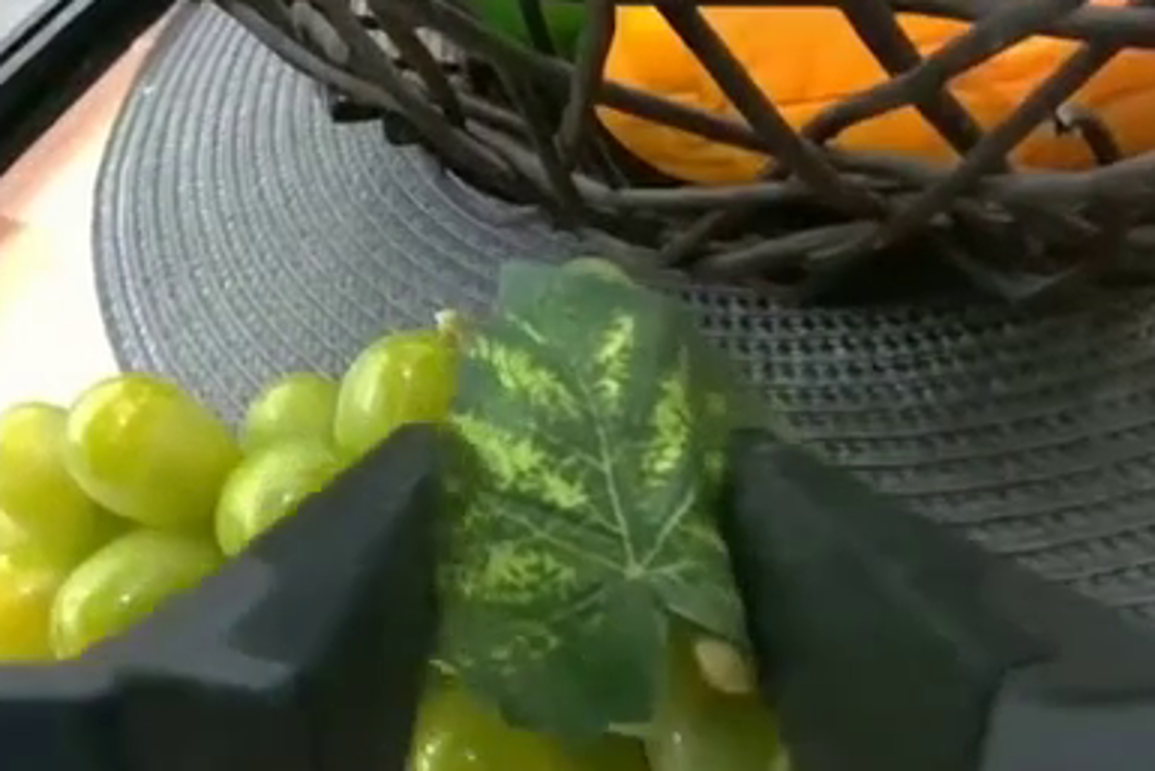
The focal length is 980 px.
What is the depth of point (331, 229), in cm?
21.5
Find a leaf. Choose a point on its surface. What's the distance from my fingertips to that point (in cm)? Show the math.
Where the fingertips would meet: at (588, 466), depth: about 11.0 cm
Leaf: at (598, 412), depth: about 10.0 cm
Forward = object depth - fingertip depth = 10.0 - 11.0 = -1.0 cm
Right of the fingertips: about 0.0 cm
Down from the fingertips: about -0.7 cm
Distance = sqrt(forward^2 + right^2 + down^2) = sqrt((-1.0)^2 + 0.0^2 + (-0.7)^2) = 1.2 cm
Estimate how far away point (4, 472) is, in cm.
12.5
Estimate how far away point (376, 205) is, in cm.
21.7
